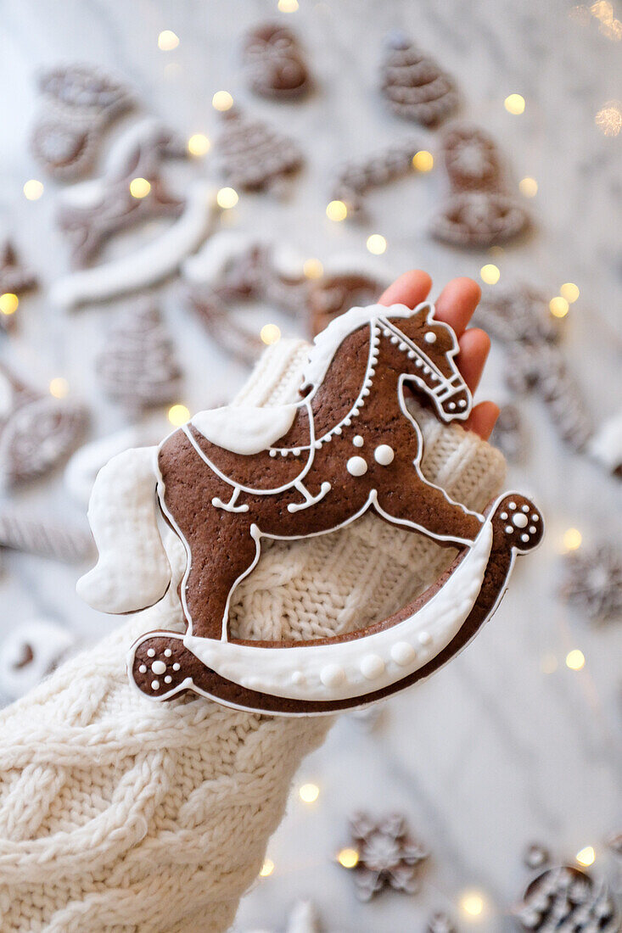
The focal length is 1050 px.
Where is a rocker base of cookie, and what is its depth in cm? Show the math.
Location: (189, 673)
Edges: (150, 698), (540, 539)
Apparent size = sqrt((540 - 150)^2 + (698 - 539)^2) = 421 px
True size ≈ 14.0 cm
Distance = focal length * true size / apparent size = 1050 * 14.0 / 421 = 34.9 cm
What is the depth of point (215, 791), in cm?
36.1
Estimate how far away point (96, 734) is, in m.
0.360
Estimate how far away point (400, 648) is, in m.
0.344
